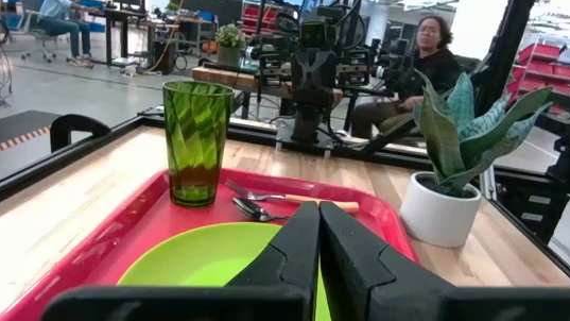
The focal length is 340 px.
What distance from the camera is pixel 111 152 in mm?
618

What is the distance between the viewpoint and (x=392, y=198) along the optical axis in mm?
611

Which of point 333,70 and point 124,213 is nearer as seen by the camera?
point 124,213

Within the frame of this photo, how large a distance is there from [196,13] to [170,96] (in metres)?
5.446

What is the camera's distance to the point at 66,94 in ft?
13.282

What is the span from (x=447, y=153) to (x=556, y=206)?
51.6 centimetres

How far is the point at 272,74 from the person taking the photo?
59.1 cm

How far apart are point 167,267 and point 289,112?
0.510m

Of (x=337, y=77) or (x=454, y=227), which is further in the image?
(x=337, y=77)

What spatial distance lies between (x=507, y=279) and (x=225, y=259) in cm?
36.1

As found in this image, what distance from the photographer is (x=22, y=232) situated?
0.378m

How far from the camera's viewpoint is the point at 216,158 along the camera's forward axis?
470 mm

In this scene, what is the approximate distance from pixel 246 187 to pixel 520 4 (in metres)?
0.628

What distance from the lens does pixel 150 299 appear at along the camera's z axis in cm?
3.5

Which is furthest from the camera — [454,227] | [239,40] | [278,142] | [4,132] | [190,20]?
[190,20]

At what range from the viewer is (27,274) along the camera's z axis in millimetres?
322

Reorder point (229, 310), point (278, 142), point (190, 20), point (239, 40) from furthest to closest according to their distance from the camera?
point (190, 20)
point (239, 40)
point (278, 142)
point (229, 310)

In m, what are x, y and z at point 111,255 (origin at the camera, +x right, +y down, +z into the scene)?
(-0.182, 0.100, 0.363)

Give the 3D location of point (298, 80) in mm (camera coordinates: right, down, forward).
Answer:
(23, -133, 569)

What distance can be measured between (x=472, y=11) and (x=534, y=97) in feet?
16.053

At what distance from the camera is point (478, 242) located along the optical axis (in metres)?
0.511

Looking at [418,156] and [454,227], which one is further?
[418,156]

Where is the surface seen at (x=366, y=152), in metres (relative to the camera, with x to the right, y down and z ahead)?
(0.183, -0.018, 0.767)
